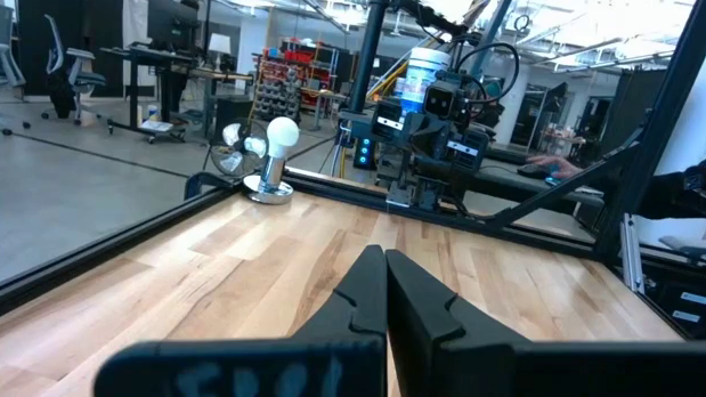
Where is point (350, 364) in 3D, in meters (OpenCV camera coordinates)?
(0.000, 0.016, 0.036)

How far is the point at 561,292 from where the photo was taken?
1.489ft

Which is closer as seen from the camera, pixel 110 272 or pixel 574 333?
pixel 110 272

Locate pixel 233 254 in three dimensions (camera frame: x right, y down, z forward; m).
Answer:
(-0.129, 0.061, 0.397)

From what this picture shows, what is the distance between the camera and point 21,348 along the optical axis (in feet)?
0.82

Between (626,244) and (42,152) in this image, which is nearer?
(626,244)

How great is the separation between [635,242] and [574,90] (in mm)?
3367

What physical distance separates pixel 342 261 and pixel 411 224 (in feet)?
0.54

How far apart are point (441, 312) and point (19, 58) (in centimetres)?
448.9

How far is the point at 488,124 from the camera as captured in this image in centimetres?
63.6

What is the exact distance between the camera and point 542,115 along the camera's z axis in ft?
10.46

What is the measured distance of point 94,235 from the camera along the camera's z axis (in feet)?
5.60

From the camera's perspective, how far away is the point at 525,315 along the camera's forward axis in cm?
39.6

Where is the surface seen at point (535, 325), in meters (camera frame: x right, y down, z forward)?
(0.191, 0.133, 0.382)

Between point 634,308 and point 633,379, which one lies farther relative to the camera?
point 634,308

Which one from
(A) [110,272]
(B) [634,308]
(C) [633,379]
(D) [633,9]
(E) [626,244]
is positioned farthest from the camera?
(D) [633,9]

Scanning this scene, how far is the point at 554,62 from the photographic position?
3.39 metres

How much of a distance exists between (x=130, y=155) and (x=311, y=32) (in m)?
2.21

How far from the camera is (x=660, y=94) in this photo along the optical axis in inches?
23.77

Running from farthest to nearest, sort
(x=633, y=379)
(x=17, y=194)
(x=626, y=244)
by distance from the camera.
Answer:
1. (x=17, y=194)
2. (x=626, y=244)
3. (x=633, y=379)

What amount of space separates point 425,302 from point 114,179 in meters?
2.64

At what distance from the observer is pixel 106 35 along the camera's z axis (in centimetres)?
352.5

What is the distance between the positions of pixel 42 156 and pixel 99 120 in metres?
0.96
